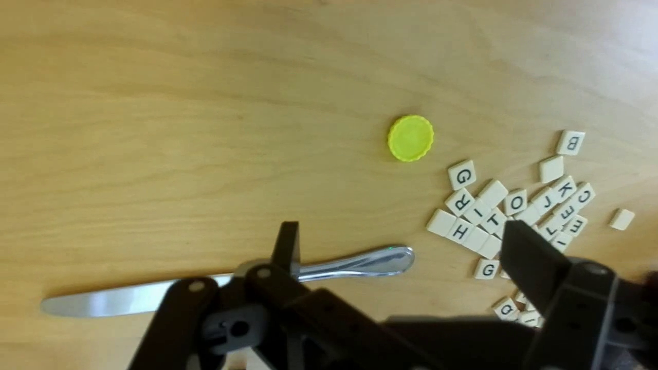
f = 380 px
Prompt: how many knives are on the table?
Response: there's one knife.

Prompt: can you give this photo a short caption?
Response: robot gripper above a table with scattered items

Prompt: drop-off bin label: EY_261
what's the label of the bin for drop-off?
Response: EY_261

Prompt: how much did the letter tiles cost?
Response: can't tell from the photo

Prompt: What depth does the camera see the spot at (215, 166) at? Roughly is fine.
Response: Roughly 23 centimeters.

